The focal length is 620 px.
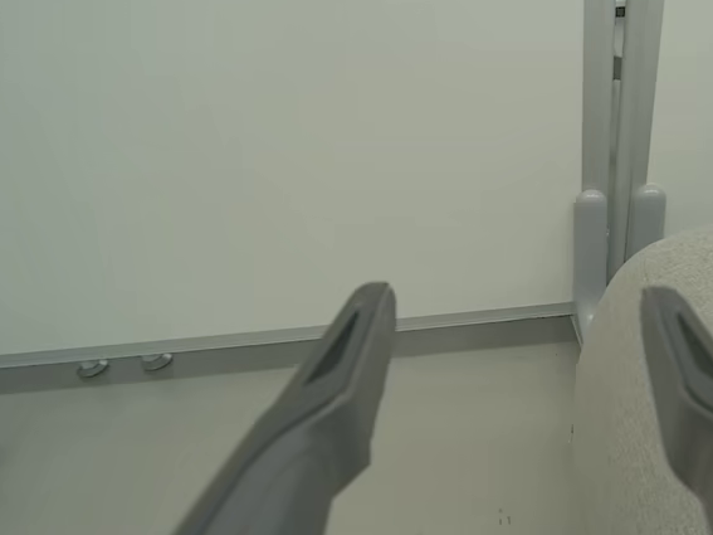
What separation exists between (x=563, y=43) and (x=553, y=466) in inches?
17.03

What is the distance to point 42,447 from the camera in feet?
2.653

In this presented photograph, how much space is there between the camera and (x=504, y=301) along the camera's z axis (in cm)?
73.6

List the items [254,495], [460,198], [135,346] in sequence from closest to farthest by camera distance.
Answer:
[254,495], [460,198], [135,346]

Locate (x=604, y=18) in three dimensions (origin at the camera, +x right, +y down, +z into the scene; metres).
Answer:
(0.236, -0.241, 0.553)

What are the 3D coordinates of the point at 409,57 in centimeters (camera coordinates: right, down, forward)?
(5.2, -20.4, 59.7)

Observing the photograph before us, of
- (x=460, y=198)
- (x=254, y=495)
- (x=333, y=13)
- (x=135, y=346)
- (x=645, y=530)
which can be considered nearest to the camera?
(x=254, y=495)

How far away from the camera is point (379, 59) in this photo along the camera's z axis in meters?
0.602

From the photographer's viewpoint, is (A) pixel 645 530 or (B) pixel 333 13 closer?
(A) pixel 645 530

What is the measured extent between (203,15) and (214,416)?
45.4 centimetres

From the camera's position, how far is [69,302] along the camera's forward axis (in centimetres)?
80.0

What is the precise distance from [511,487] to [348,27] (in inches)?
18.93

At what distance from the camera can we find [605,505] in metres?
0.335

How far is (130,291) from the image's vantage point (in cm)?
78.3

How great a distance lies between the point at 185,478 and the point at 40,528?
0.144m

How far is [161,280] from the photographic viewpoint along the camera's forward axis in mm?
769

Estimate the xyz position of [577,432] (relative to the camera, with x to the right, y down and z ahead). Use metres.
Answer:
(0.165, 0.125, 0.441)

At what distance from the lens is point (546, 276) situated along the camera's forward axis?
2.334 feet

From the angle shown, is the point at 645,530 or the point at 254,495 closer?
the point at 254,495

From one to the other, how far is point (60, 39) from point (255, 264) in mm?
286

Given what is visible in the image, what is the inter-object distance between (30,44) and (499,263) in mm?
514

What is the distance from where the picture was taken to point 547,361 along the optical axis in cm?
75.2

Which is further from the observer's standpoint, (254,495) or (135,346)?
(135,346)
